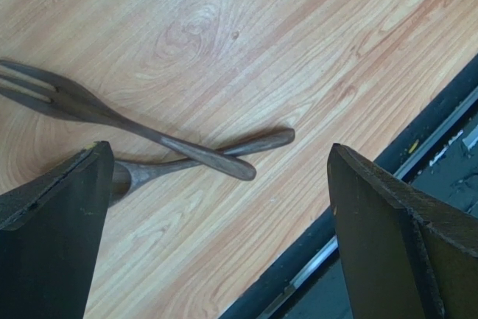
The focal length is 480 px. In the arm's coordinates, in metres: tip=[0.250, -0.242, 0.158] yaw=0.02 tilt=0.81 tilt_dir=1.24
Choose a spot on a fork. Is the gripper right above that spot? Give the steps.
Fork: at (69, 102)
Spot straight below the gripper: (138, 96)
Gap right in the image: about -0.041 m
Gap up in the image: about -0.002 m
Image right, in the arm's axes = (cos(yaw), sin(yaw)) = (cos(0.02), sin(0.02)) = (1.000, 0.020)
Image up, in the arm's axes = (-sin(yaw), cos(yaw)) = (-0.020, 1.000)
Move = gap right * image right + gap up * image up = -0.041 * (1.000, 0.020) + (-0.002) * (-0.020, 1.000) = (-0.041, -0.003) m
Target = tip + move = (0.250, -0.242) + (-0.041, -0.003) = (0.209, -0.245) m
Length of the move = sqrt((-0.041)^2 + (-0.003)^2) = 0.041 m
Lined up (within 0.02 m)? 0.041 >= 0.02, so no
